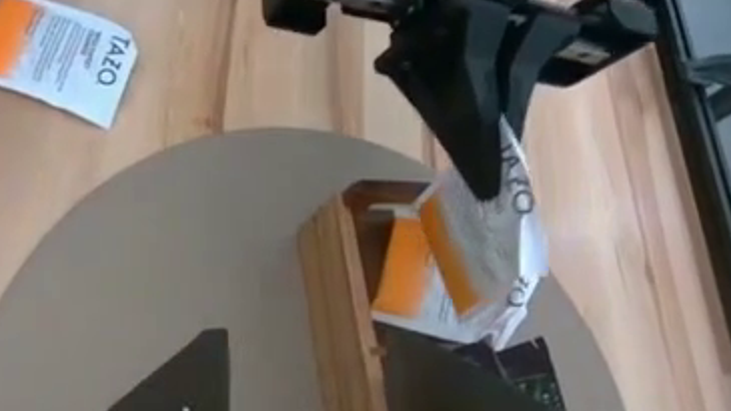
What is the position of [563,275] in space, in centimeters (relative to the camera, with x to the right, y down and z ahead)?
(12.8, 4.7, 45.5)

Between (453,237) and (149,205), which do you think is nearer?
(453,237)

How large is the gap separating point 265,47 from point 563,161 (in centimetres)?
23.5

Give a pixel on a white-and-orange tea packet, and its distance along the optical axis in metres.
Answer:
(465,245), 0.296 metres

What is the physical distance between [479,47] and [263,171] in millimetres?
149

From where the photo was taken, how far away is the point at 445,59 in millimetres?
286

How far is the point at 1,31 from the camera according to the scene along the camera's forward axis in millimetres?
331

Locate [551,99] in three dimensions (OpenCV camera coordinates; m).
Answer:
(0.138, -0.080, 0.533)

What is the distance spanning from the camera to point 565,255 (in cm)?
46.5

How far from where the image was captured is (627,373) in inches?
17.48

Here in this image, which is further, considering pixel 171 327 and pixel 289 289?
pixel 289 289

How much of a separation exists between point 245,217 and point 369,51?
0.558 ft

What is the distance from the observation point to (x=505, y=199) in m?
0.274

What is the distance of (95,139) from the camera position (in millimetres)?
334

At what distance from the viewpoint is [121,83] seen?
13.82 inches

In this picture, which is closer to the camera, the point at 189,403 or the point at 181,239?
the point at 189,403

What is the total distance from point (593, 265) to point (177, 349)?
0.298 m

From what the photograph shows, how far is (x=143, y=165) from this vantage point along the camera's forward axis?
13.36 inches
